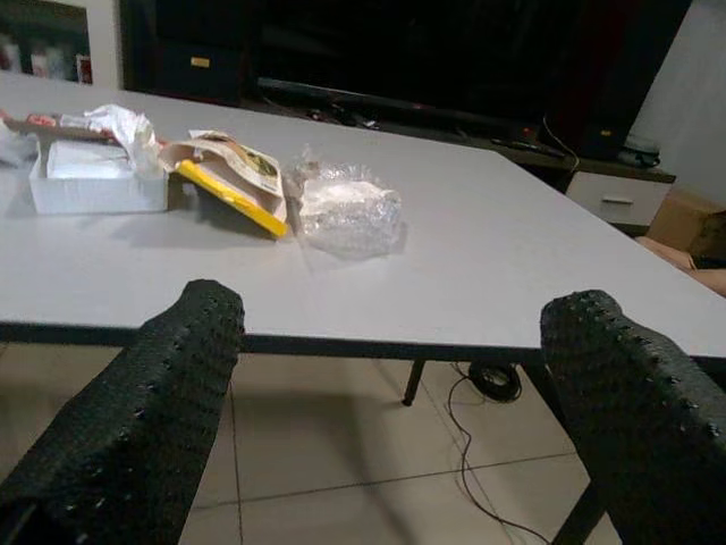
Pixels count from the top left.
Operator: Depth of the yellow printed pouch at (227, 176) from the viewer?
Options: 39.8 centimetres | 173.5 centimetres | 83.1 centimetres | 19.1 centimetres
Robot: 39.8 centimetres
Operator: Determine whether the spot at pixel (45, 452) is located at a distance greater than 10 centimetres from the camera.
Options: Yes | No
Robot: No
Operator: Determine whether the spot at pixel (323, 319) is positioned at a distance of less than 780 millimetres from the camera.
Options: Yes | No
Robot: Yes
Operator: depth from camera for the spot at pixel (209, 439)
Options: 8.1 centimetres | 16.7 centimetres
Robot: 8.1 centimetres
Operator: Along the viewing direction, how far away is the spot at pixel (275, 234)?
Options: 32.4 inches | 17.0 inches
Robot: 17.0 inches
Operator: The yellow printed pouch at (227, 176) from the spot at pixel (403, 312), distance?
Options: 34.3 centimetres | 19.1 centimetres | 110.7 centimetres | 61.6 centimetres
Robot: 19.1 centimetres
